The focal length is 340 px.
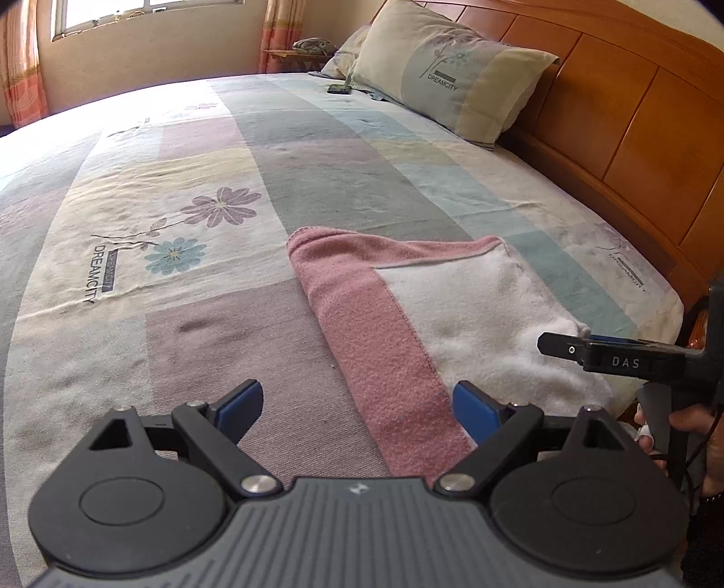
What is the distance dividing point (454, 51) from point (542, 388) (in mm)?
892

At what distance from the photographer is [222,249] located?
1.158 feet

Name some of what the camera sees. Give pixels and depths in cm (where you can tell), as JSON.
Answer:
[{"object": "patchwork bedsheet", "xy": [317, 172], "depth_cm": 50.6}, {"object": "wooden headboard", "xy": [634, 135]}]

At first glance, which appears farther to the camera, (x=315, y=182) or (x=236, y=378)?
(x=315, y=182)

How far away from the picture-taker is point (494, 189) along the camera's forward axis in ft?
1.941

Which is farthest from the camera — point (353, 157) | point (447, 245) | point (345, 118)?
point (345, 118)

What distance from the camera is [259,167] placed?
49.3 centimetres

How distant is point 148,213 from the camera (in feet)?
1.256

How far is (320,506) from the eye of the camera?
0.056 m

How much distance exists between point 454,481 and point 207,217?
41.7 centimetres

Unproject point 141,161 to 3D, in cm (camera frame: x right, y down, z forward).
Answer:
(-38.1, -26.0, 47.1)

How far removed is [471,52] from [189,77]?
2.018 meters

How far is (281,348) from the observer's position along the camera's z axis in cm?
27.5

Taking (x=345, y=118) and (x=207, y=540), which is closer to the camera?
(x=207, y=540)

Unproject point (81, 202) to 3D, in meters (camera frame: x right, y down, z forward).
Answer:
(-0.421, -0.162, 0.372)

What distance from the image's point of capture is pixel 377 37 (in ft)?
2.794

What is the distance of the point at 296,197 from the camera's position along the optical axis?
446 mm

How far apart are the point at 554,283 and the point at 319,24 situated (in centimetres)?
240.6
